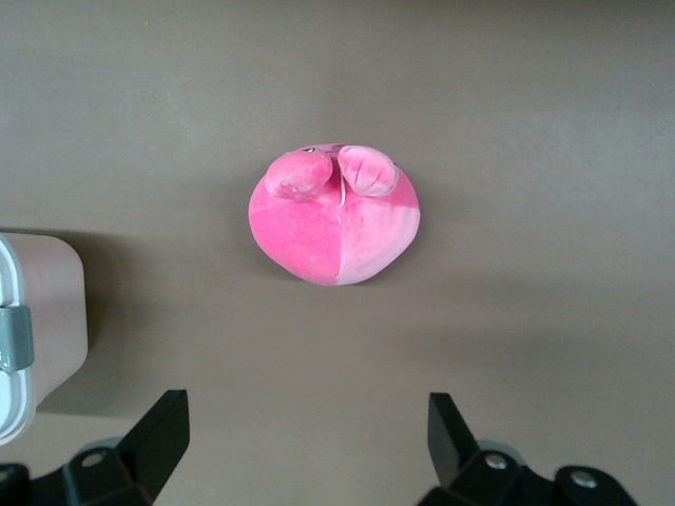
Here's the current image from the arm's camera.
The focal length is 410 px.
In image coordinates, the lid lies on the following side of the gripper: left.
The toy lies, in relation to the lid, on the right side of it in the image.
In image terms, the vertical direction the toy must move to reach the lid is down.
